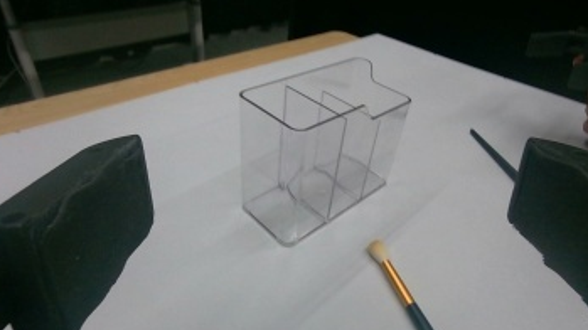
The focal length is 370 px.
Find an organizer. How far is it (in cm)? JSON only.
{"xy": [337, 137], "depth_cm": 23.9}
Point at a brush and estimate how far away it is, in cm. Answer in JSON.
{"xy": [378, 250], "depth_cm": 26.7}
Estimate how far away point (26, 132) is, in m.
0.36
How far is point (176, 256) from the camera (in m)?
0.26
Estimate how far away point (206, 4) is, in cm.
244.4
